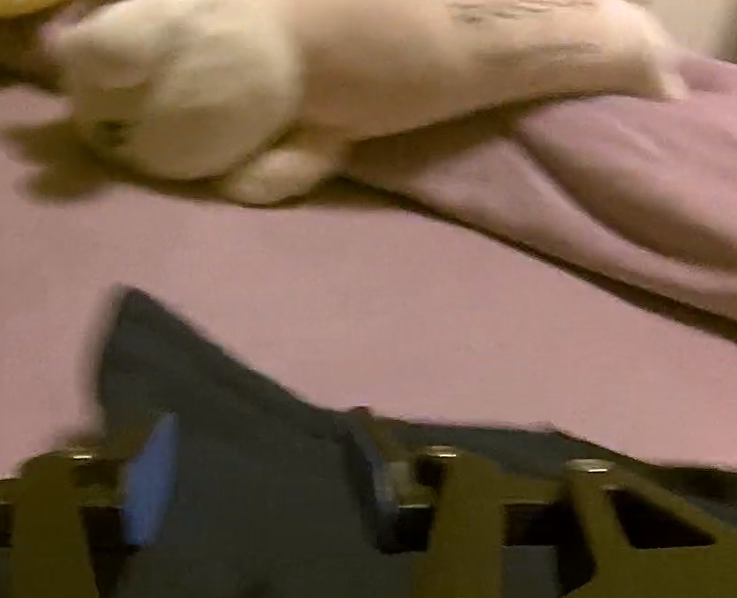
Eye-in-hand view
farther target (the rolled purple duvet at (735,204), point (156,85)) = The rolled purple duvet at (735,204)
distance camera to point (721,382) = 51.6 cm
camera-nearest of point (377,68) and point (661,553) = Point (661,553)
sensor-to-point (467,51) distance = 52.3 cm
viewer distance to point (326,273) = 47.6 cm
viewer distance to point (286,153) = 53.3 cm
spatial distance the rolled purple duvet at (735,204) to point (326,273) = 38.8 cm
